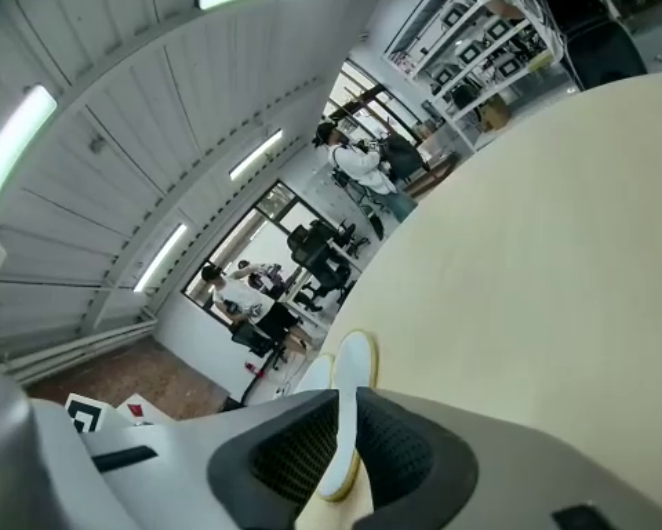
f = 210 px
[request] How much distance separates the camera from the spot at <407, 363>? A rough figure will do. Spell it out.
[reply] Twenty-seven centimetres.
[request] Tell me the distance between the camera and the spot at <421, 178>. A rough figure will do. Spell it out.
[reply] Three hundred seventy centimetres.
[request] which is deeper the spot at <508, 135> or the spot at <235, 108>
[reply] The spot at <235, 108>.
